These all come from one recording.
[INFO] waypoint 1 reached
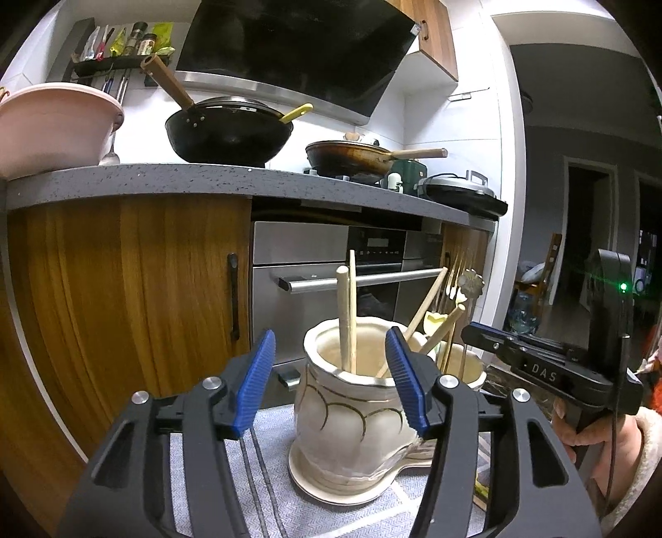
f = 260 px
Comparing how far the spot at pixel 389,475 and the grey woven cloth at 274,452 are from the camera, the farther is the grey woven cloth at 274,452.
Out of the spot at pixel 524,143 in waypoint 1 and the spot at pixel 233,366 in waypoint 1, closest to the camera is the spot at pixel 233,366 in waypoint 1.
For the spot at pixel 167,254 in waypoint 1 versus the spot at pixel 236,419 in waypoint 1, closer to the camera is the spot at pixel 236,419 in waypoint 1.
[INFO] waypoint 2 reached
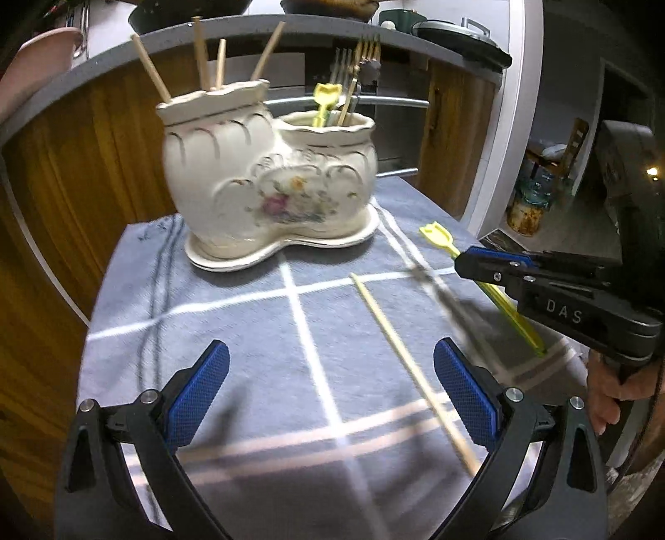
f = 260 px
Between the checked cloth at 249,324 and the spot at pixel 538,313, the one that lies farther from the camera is the checked cloth at 249,324.
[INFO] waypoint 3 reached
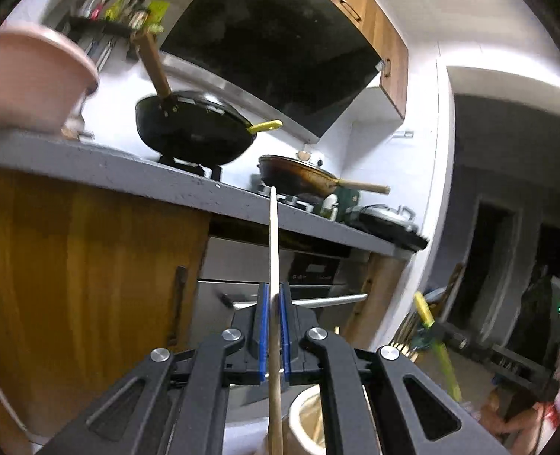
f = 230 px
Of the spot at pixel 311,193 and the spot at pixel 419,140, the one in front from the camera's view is the spot at pixel 311,193.
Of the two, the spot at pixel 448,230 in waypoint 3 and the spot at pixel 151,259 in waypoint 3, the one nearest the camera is the spot at pixel 151,259 in waypoint 3.
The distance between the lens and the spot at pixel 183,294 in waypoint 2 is 7.8 inches.
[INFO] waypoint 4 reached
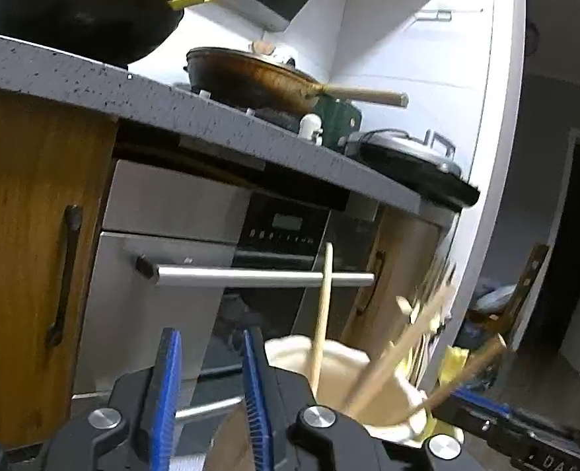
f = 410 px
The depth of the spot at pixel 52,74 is 10.8 inches.
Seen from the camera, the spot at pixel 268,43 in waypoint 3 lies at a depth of 27.3 inches.
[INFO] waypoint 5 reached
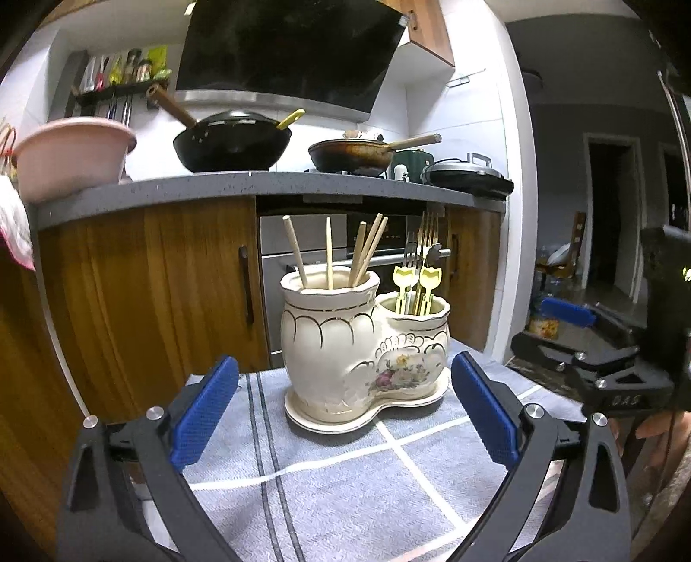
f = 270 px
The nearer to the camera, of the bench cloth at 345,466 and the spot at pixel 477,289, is the bench cloth at 345,466.
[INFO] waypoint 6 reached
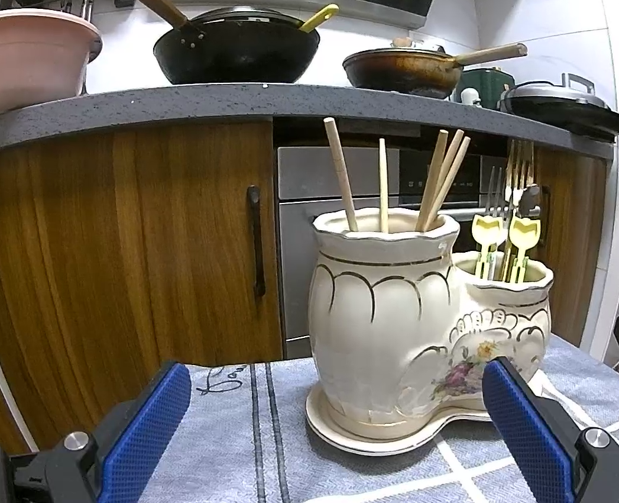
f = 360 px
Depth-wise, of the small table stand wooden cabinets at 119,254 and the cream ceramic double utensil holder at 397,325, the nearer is the cream ceramic double utensil holder.
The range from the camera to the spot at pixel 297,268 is 20.9 inches.
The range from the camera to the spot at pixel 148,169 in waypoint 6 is 16.8 inches.
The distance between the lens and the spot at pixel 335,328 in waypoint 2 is 7.2 inches.
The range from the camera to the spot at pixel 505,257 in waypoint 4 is 126.5 inches.
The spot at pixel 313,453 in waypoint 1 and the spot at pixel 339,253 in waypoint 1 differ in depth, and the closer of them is the spot at pixel 313,453 in waypoint 1.
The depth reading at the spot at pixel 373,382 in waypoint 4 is 7.7 inches.
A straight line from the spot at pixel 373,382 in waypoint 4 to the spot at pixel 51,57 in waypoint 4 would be 13.0 inches long.
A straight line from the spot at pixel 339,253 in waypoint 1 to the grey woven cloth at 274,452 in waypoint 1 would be 15.3 inches long.
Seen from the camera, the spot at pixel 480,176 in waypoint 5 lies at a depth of 30.3 inches.
